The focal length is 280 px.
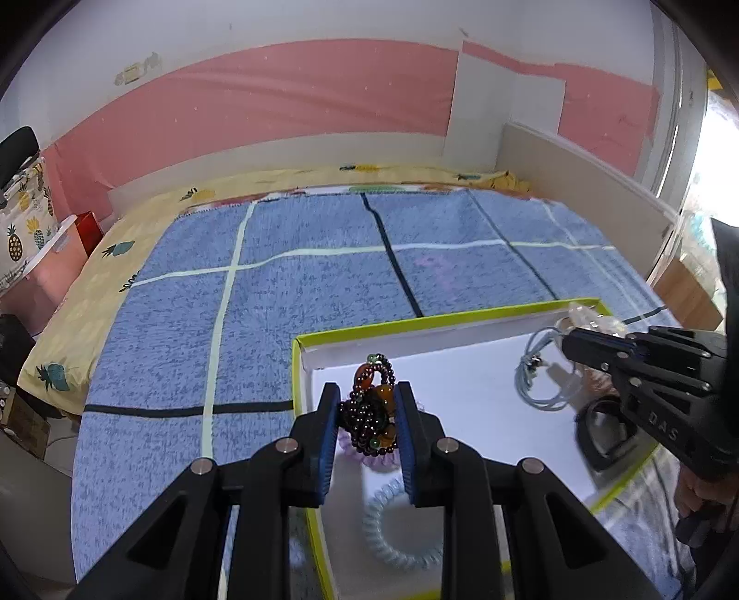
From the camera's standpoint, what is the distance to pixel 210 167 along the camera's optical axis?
3.337 ft

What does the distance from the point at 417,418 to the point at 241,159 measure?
132.8 cm

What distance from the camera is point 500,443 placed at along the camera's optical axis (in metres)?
0.149

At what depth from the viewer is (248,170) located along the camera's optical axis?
1.079 metres

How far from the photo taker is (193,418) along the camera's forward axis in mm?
152

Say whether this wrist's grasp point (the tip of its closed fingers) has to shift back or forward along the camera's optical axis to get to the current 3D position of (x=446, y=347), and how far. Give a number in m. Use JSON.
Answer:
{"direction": "forward", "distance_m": 0.067}

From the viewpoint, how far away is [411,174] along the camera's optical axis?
1.159 meters

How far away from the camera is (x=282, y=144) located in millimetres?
1031

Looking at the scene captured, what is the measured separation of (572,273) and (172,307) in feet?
1.486

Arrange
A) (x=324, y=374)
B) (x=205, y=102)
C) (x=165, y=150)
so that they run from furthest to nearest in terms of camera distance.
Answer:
1. (x=165, y=150)
2. (x=205, y=102)
3. (x=324, y=374)

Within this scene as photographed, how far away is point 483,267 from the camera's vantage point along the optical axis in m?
0.279

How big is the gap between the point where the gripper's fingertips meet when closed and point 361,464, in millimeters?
48

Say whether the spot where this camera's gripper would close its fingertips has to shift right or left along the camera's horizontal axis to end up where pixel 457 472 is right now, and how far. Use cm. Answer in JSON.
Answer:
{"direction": "right", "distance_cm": 2.4}

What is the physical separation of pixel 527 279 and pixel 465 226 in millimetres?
106

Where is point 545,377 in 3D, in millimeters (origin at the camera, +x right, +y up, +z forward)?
(138, -46, 183)

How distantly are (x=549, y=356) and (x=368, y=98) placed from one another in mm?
1228

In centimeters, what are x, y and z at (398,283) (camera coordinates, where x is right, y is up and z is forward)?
(3.0, 3.0, 25.3)

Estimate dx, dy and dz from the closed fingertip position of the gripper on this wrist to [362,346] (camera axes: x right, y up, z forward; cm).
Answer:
(-0.1, 1.6, 4.8)

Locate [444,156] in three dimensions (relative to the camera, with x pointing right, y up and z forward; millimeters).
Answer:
(381, 779, 1181)

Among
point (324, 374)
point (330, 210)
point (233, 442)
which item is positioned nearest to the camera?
point (233, 442)

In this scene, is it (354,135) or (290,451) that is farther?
(354,135)

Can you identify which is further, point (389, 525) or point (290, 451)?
point (389, 525)

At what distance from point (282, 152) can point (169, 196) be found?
1.899 ft

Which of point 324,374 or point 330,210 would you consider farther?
point 330,210

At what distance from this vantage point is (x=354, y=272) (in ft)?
0.854

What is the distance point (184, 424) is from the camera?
0.486ft

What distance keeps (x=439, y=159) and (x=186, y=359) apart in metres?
1.381
